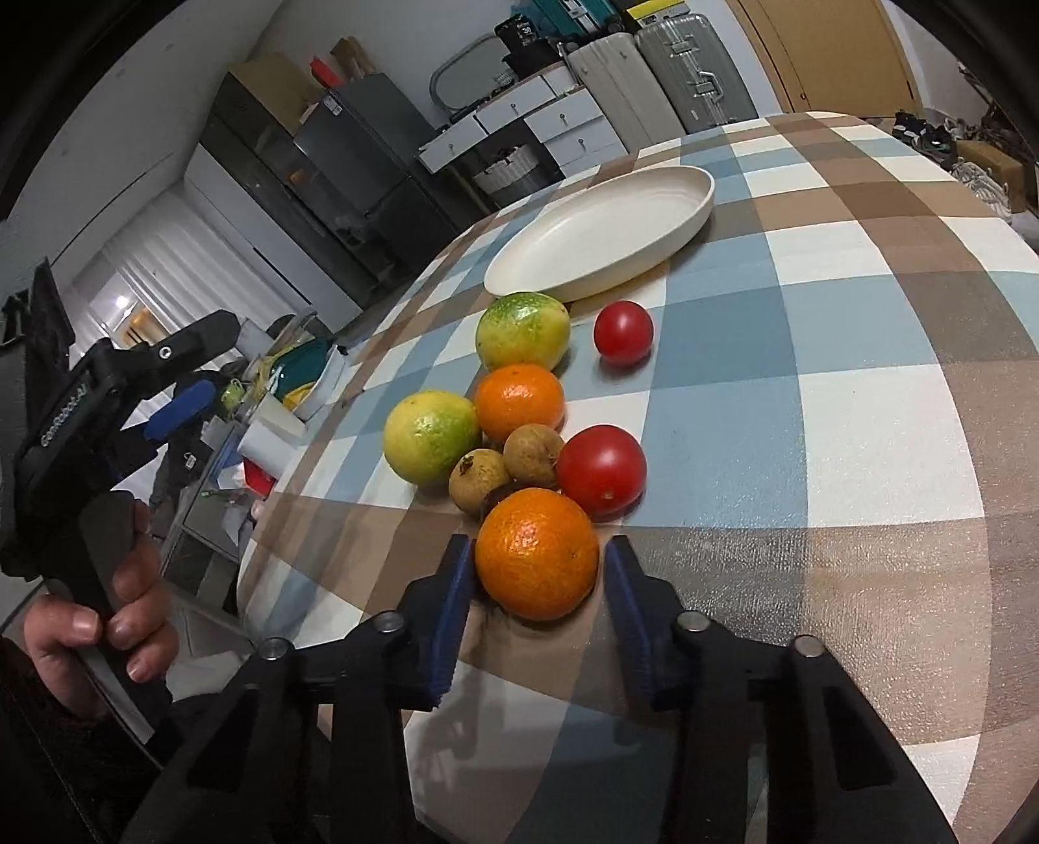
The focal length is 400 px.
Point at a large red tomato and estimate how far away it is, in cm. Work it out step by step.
Pixel: (602, 469)
Endpoints: (571, 437), (635, 502)
Apparent size = √((635 - 571)² + (502 - 437)²) = 91 px
Physical size ≈ 3.5 cm
Depth = focal length × physical size / apparent size = 400 × 3.5 / 91 = 15.4 cm
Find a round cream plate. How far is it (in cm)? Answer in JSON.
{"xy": [604, 241], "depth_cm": 32.5}
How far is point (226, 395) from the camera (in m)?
1.45
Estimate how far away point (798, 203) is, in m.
0.21
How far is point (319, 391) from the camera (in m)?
0.90
